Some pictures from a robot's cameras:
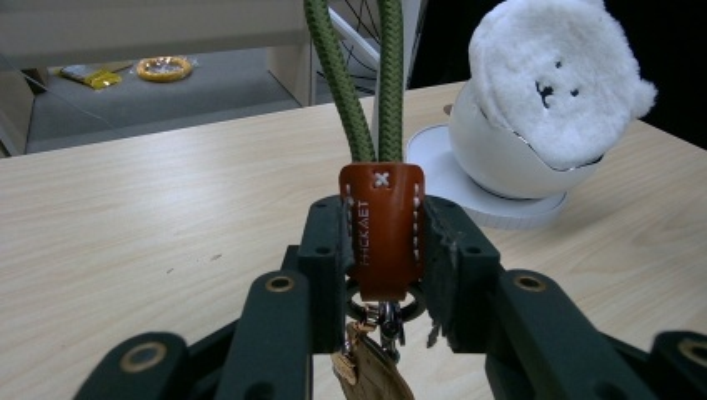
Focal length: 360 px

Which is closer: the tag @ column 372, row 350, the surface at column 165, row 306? the tag @ column 372, row 350
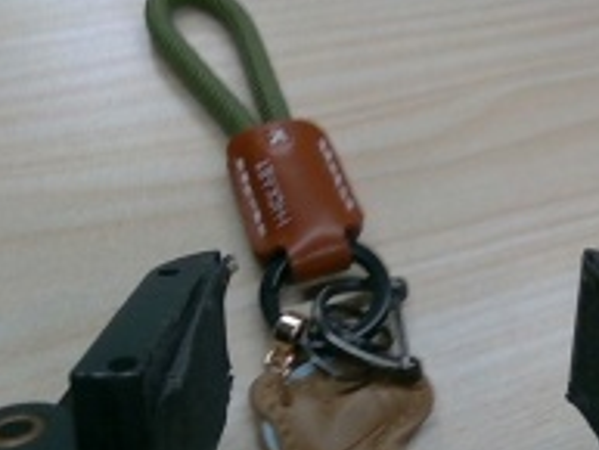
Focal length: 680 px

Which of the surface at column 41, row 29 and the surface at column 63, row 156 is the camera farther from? the surface at column 41, row 29
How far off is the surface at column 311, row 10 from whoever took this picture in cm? ~20cm
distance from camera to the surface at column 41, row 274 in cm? ~14cm
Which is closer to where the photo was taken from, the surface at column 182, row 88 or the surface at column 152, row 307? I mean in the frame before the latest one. the surface at column 152, row 307
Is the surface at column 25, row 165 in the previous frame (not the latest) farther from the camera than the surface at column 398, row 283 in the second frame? yep
